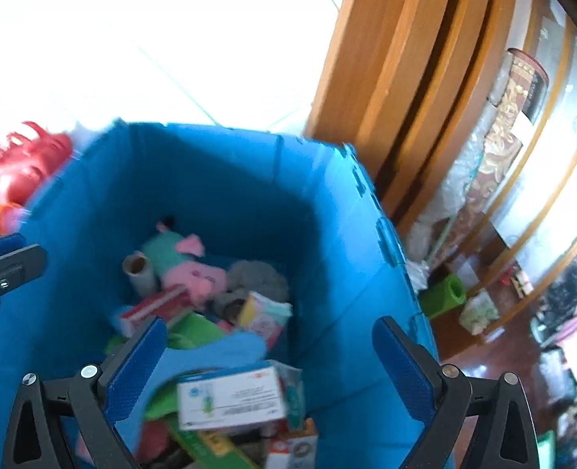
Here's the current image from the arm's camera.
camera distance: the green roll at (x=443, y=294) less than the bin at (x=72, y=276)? Nope.
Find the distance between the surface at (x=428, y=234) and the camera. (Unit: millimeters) 865 mm.
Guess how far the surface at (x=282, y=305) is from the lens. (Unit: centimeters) 39.8 cm.
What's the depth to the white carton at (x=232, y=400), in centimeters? 22.0 cm.
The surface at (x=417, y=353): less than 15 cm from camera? Yep.
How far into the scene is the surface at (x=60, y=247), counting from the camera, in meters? 0.198 m.
